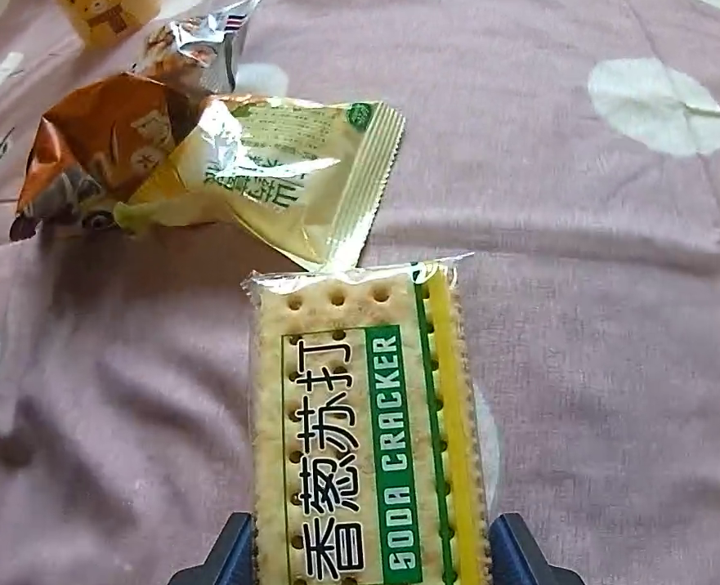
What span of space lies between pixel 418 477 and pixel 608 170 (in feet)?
0.429

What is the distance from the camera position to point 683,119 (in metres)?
0.175

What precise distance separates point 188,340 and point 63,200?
2.90 inches

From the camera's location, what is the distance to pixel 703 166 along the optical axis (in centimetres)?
16.0

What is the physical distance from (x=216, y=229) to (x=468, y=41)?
14.9 centimetres

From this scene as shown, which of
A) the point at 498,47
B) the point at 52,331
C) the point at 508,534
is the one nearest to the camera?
the point at 508,534

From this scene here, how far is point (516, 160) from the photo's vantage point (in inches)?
6.83

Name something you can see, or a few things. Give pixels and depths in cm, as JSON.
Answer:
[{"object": "soda cracker pack", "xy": [375, 465], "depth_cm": 10.7}]

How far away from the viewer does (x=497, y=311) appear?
143mm

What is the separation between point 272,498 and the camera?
10.6 centimetres

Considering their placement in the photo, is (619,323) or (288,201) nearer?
(619,323)

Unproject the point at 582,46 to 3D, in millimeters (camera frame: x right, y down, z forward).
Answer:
(103, -125, 208)

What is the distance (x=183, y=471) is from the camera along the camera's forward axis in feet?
0.439

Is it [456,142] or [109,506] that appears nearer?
[109,506]

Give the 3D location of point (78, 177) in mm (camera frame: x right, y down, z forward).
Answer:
(-103, -47, 165)

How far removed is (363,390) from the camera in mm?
116

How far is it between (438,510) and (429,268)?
6.1 centimetres

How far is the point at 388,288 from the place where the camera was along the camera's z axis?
12.9cm
